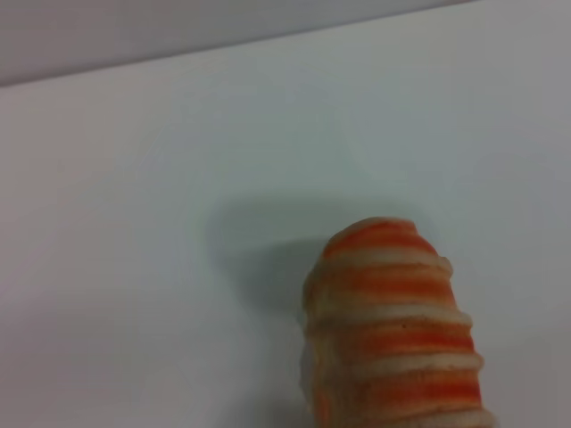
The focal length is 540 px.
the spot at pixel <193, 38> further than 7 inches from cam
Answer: yep
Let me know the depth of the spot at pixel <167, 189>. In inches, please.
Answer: 9.6 inches
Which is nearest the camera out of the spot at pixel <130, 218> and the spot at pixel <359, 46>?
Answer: the spot at pixel <130, 218>
